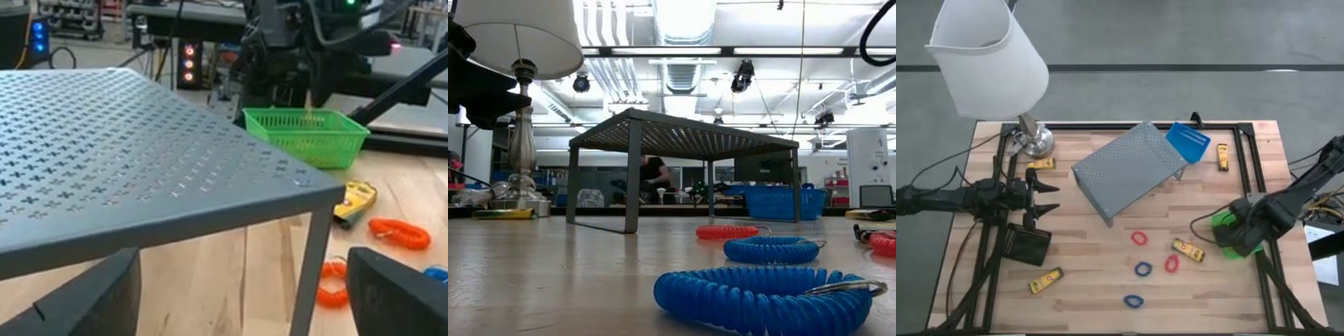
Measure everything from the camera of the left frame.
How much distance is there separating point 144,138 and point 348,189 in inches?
13.59

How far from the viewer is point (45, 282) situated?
1.178ft

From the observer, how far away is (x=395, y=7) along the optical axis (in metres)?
0.539

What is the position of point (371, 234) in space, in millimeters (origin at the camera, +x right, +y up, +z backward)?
(152, -69, -490)

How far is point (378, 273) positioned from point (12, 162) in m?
0.191

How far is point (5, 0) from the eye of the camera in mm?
4115

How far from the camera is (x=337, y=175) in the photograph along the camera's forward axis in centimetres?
63.6

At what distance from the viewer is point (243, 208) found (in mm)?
212

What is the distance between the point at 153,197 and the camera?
0.681ft

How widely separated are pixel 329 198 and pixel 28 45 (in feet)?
12.510

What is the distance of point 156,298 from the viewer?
35.4cm

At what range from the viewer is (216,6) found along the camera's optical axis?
1.199 m

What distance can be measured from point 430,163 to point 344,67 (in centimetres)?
22.6

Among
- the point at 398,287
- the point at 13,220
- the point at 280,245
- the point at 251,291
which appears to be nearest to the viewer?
the point at 398,287

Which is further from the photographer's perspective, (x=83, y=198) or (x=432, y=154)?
(x=432, y=154)

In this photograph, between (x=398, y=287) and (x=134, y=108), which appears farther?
(x=134, y=108)

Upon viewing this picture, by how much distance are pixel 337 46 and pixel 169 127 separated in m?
0.341

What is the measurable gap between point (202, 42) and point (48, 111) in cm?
85.4

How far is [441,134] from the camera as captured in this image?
791 millimetres

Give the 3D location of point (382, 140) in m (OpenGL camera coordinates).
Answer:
(0.246, 0.042, -0.740)

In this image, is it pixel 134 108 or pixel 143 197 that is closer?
pixel 143 197

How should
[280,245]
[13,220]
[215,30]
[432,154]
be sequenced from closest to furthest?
[13,220] → [280,245] → [432,154] → [215,30]

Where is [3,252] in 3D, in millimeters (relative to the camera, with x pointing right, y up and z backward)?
(-77, -30, -158)
